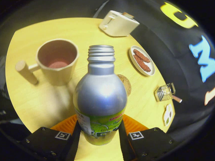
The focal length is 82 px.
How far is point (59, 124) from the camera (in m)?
0.09
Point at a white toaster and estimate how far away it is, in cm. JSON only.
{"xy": [118, 23], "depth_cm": 28.9}
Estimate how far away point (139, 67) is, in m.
0.31
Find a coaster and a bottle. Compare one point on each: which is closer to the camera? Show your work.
Coaster: at (126, 84), depth ≈ 27.4 cm
Bottle: at (100, 93), depth ≈ 7.4 cm
Depths: 7.4 < 27.4
Answer: bottle
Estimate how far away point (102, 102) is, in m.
0.07
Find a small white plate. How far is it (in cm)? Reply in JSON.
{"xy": [149, 72], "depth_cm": 35.1}
